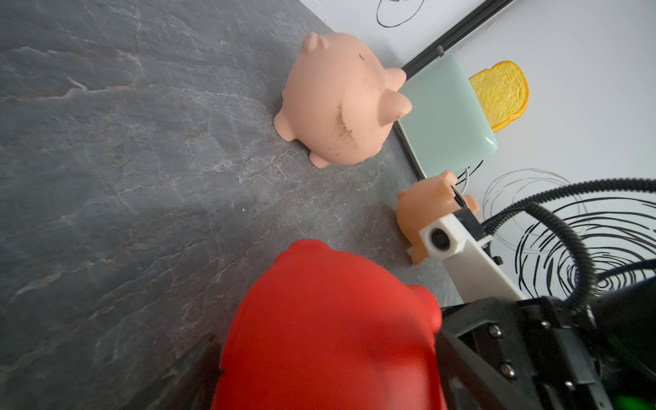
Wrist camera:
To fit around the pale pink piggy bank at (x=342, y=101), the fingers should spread 10.5 centimeters.
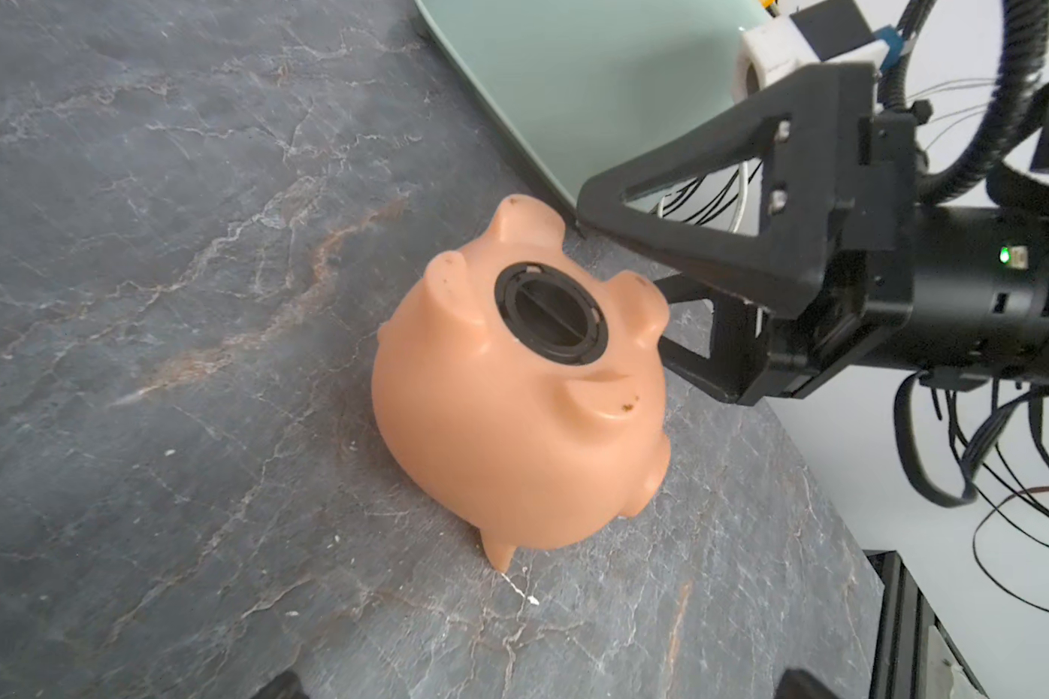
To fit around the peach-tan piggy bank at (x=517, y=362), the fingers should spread 11.0 centimeters.
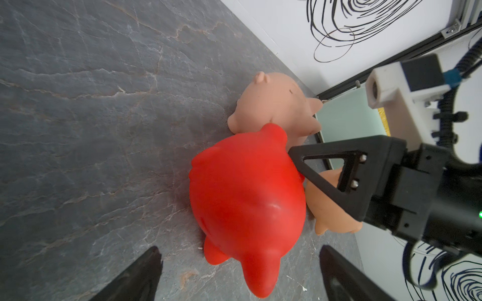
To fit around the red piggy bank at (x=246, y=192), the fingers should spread 8.6 centimeters.
